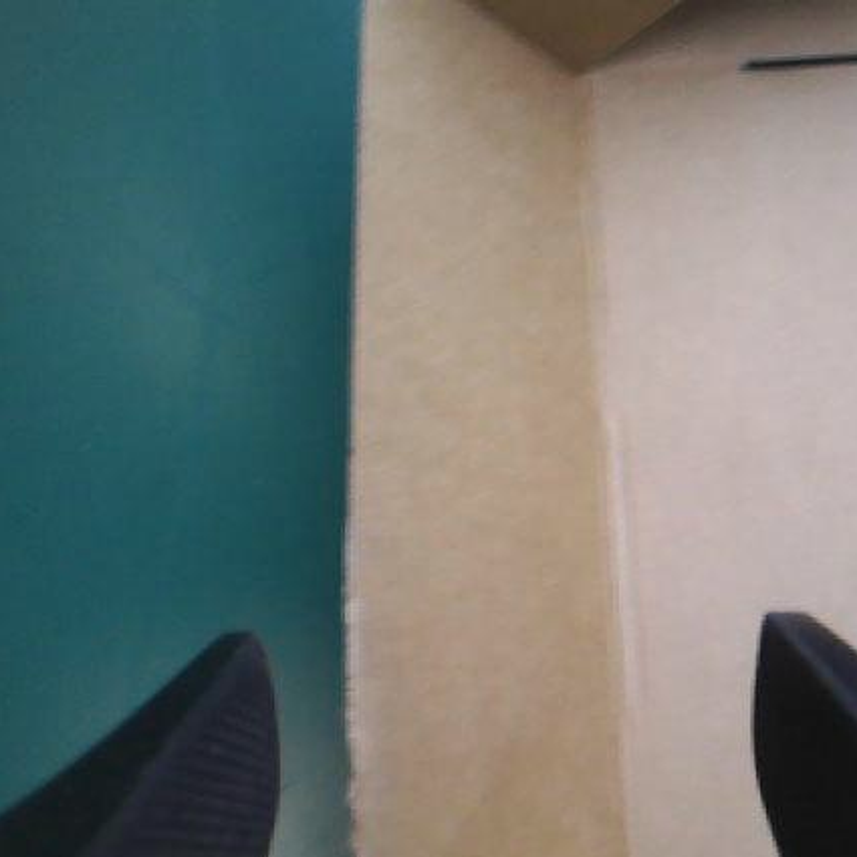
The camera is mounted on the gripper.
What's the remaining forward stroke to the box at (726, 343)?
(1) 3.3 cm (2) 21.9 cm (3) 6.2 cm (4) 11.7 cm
2
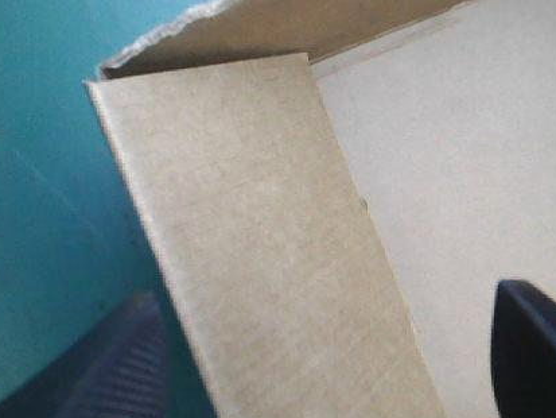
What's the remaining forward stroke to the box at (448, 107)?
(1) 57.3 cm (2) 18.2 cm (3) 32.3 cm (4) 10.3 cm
2
